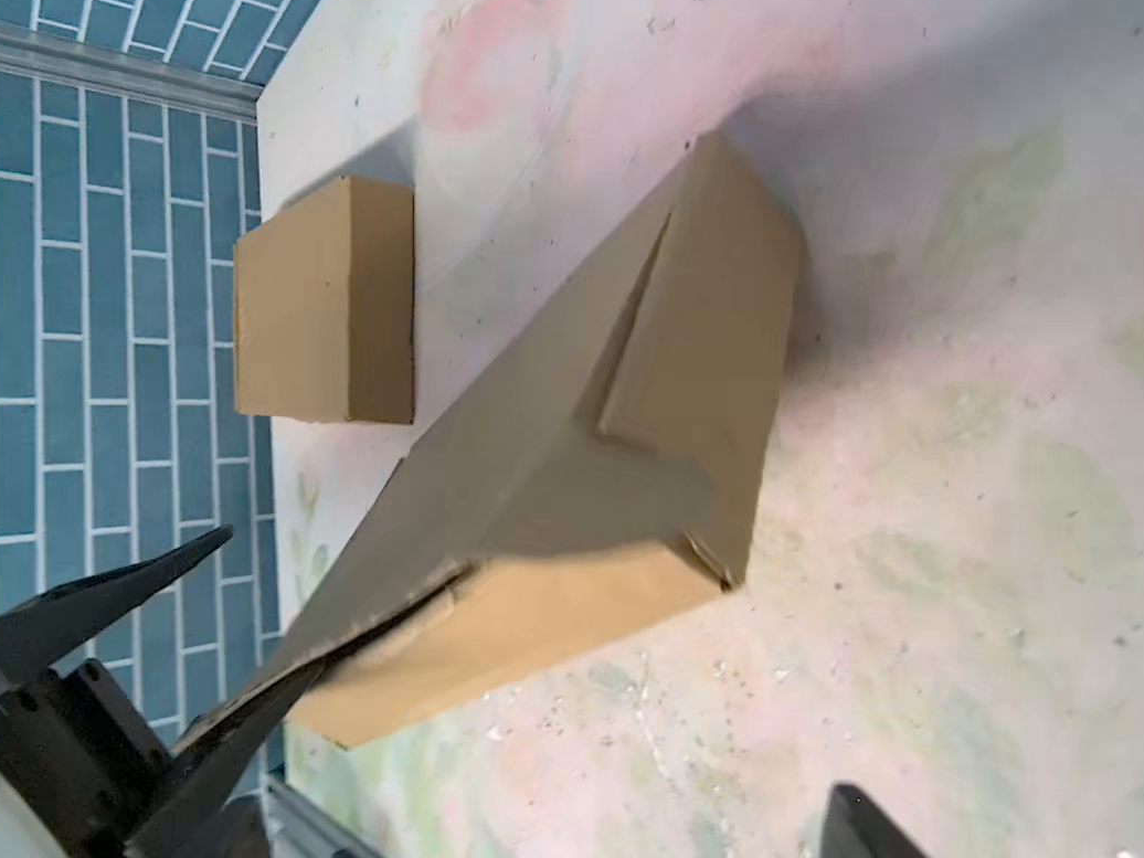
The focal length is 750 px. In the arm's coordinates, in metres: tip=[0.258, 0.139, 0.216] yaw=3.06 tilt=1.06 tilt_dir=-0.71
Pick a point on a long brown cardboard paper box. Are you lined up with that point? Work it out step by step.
Long brown cardboard paper box: pixel (644, 369)
Spot straight below the gripper: (1112, 623)
Offset right in the image ≈ -0.061 m
Offset up in the image ≈ 0.066 m
Image right, in the arm's axes = (cos(yaw), sin(yaw)) = (cos(3.06), sin(3.06)) = (-0.997, 0.082)
Image up, in the arm's axes = (-sin(yaw), cos(yaw)) = (-0.082, -0.997)
Move = offset right × image right + offset up × image up = -0.061 × (-0.997, 0.082) + 0.066 × (-0.082, -0.997) = (0.055, -0.071) m
Target = tip + move = (0.258, 0.139) + (0.055, -0.071) = (0.313, 0.068) m
Length of the move = √(0.055² + (-0.071)²) = 0.090 m
Lined up (within 0.02 m)? 0.090 ≥ 0.02, so no
